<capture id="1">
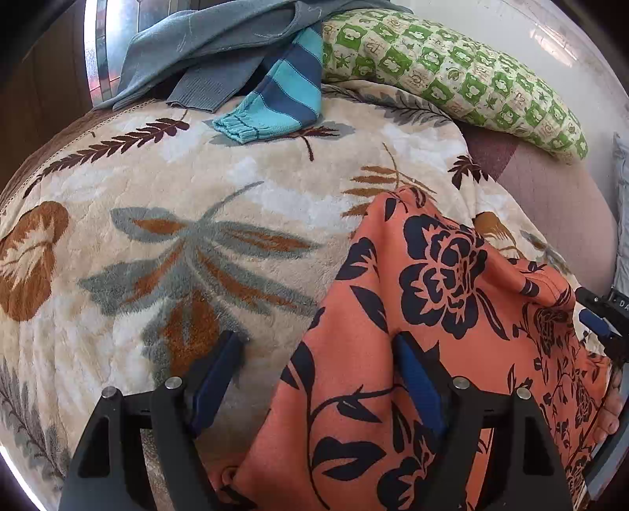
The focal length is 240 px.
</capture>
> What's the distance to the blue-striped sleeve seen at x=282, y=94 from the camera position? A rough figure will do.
24 cm
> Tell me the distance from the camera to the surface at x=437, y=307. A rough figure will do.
12 cm
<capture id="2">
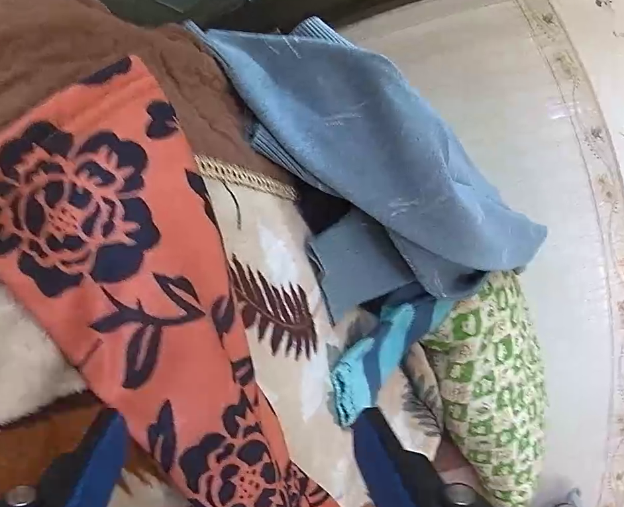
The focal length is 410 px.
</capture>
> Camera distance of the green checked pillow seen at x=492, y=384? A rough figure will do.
54 cm
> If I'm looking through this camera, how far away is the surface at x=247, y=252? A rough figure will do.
26 cm
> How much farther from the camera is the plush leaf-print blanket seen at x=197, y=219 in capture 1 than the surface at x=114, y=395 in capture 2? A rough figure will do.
2 cm
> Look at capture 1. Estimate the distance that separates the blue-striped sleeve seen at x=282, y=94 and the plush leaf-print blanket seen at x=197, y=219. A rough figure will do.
21 cm
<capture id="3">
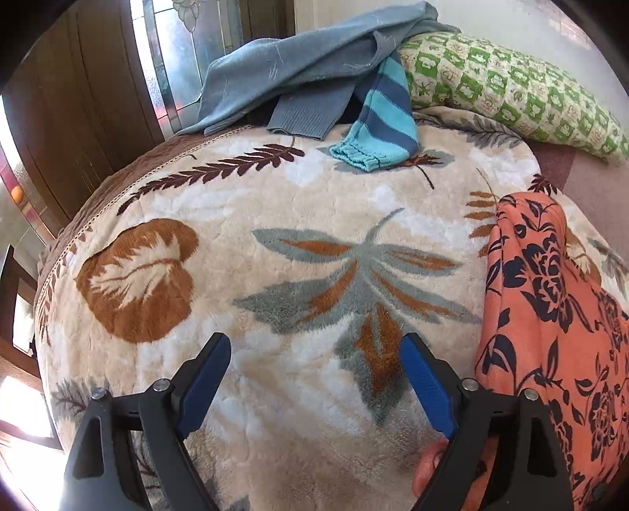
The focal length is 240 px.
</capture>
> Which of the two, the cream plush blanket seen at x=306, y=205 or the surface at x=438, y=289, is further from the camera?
The cream plush blanket seen at x=306, y=205
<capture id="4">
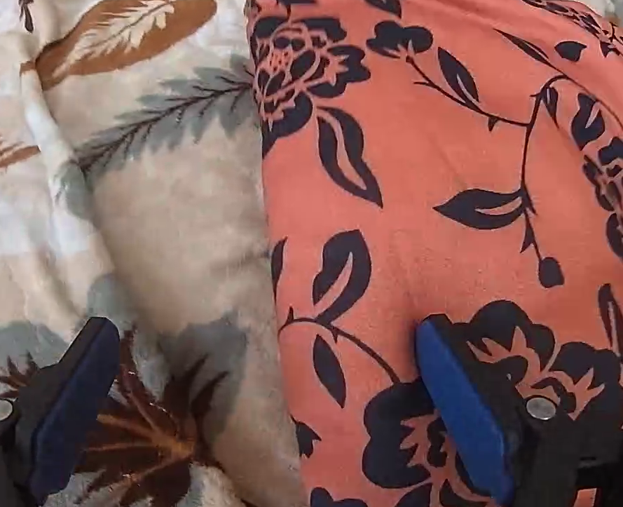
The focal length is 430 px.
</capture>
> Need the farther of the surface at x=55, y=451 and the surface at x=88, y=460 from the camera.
The surface at x=88, y=460
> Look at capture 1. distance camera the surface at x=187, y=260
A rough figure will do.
13 cm
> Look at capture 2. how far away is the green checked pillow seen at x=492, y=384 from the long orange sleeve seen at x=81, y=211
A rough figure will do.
58 cm
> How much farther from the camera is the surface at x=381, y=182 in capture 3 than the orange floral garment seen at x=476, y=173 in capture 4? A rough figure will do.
8 cm
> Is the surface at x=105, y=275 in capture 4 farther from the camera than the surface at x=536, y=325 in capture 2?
No
